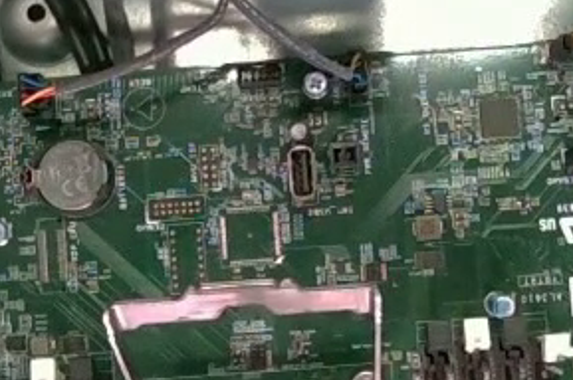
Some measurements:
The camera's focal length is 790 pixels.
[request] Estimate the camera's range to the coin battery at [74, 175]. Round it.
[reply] approx. 22 centimeters
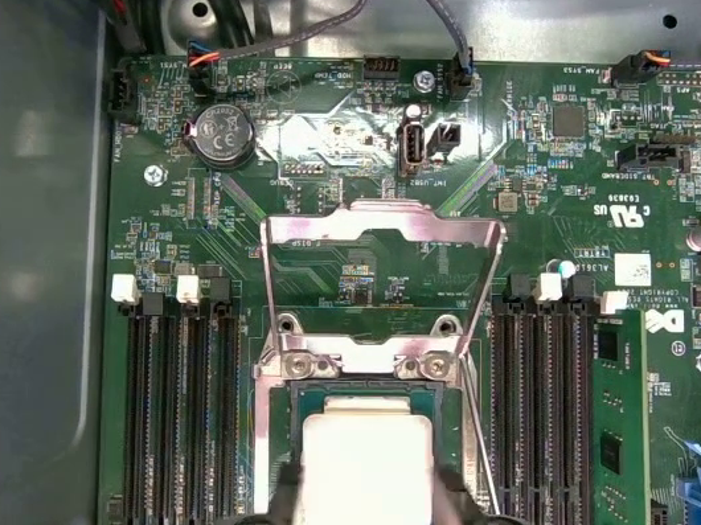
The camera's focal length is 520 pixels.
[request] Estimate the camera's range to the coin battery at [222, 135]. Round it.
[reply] approx. 18 centimeters
